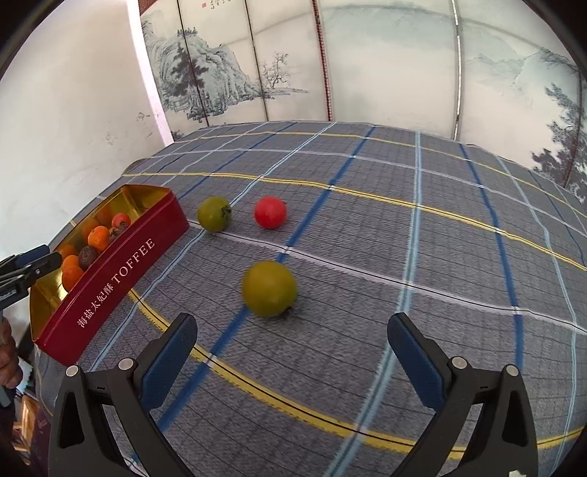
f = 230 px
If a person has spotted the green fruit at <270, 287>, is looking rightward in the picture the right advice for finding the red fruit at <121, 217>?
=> No.
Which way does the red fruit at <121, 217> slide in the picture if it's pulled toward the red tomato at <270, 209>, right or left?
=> Right.
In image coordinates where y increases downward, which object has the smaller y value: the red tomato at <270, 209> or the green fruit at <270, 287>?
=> The red tomato.
